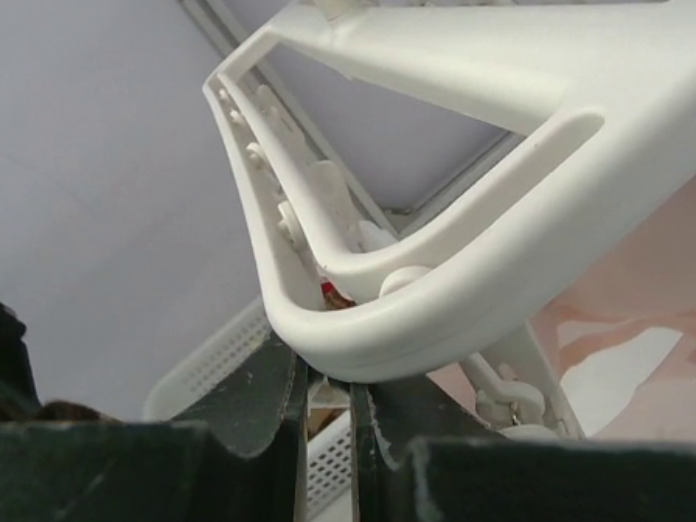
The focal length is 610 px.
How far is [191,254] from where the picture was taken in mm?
789

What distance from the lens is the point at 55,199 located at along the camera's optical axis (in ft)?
2.32

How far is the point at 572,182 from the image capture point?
3.41 inches

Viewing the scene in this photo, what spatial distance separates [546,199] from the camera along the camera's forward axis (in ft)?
0.28

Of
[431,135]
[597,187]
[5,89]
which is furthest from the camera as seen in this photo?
[431,135]

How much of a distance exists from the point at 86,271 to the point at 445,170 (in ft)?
1.65

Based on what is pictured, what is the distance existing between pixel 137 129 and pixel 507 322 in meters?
0.69

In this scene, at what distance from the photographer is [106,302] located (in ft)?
2.55

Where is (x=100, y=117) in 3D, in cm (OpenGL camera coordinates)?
(-28.4, 16.5, -68.7)

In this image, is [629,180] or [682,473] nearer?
[682,473]

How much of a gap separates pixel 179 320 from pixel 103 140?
0.847ft

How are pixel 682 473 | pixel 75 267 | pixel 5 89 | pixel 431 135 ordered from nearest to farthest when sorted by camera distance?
pixel 682 473 → pixel 5 89 → pixel 75 267 → pixel 431 135

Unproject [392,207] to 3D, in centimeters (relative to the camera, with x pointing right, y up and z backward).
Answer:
(6.4, 7.8, -87.5)

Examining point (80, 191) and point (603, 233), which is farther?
point (80, 191)

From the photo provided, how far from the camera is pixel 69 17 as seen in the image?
637 millimetres

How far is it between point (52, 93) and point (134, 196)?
14.7cm

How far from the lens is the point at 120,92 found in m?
0.68

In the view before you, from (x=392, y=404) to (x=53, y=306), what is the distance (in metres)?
0.77

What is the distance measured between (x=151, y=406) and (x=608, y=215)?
0.85 metres

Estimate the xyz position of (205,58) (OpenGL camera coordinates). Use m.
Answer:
(-0.165, 0.236, -0.696)

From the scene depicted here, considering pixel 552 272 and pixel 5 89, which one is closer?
pixel 552 272

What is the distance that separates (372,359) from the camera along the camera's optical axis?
0.09 m

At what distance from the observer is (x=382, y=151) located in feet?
2.74
